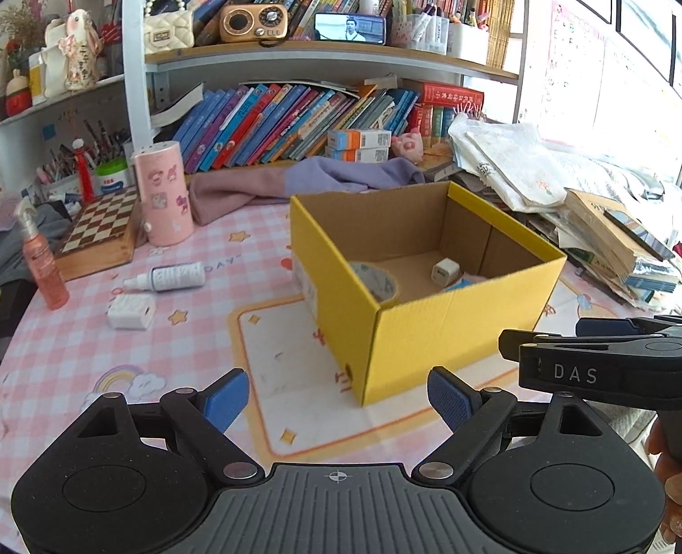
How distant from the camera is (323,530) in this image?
4.3 centimetres

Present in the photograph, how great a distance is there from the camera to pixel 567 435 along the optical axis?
0.060 metres

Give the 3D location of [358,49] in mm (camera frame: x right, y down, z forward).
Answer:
(39, -489, 598)

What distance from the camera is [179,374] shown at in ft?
1.005

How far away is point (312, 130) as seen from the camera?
747 mm

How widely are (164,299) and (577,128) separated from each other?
71.74 inches

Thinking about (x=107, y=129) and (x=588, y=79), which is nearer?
(x=107, y=129)

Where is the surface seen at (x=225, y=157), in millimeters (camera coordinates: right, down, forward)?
(-266, -278, 707)

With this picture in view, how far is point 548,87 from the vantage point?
107.0 cm

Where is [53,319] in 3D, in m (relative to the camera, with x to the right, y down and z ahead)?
(-0.420, 0.055, 0.350)

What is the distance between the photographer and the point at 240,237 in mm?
540

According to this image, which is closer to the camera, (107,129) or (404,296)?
(404,296)

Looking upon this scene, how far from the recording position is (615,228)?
1.453 ft

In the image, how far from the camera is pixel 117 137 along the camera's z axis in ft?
2.269

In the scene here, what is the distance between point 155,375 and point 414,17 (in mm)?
812

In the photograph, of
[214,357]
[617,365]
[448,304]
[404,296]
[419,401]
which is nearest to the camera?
[617,365]

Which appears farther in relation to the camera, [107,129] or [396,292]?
[107,129]

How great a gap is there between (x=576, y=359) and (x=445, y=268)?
0.326m

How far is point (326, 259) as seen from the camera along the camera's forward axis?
301 mm

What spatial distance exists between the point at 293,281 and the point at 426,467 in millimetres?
394

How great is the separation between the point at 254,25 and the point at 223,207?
0.382 metres

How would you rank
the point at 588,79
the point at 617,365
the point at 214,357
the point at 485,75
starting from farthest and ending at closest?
the point at 588,79 → the point at 485,75 → the point at 214,357 → the point at 617,365

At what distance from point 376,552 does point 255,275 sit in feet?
1.428
